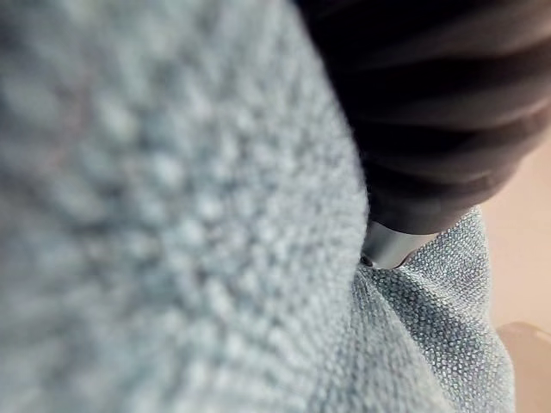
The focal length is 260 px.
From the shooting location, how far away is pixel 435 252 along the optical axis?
10.3 cm

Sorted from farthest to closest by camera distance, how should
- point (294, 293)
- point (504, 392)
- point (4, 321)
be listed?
1. point (504, 392)
2. point (294, 293)
3. point (4, 321)

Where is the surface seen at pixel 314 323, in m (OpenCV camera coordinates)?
(0.008, 0.028, 0.067)

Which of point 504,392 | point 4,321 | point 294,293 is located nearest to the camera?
point 4,321

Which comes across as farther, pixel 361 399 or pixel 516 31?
pixel 361 399

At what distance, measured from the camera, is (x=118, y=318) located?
0.04 m

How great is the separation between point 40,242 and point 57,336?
0.048 ft

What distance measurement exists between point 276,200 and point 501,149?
0.156 feet

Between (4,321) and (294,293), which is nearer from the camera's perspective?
(4,321)

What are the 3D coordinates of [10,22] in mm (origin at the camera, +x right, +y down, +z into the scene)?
(-39, -28, 36)

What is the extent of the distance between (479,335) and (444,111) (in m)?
0.08

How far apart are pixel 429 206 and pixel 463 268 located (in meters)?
0.05

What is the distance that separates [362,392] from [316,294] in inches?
1.07

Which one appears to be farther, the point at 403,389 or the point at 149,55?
the point at 403,389

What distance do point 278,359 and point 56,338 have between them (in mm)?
39

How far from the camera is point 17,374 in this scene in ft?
0.13

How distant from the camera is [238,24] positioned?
0.04m

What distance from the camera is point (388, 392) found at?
0.07 metres

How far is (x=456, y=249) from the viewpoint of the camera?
104 millimetres

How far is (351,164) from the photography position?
67 mm

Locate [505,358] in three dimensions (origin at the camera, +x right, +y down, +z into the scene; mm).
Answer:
(77, 49, 89)

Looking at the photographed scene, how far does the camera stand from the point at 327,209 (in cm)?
6.5

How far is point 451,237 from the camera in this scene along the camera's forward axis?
104 millimetres
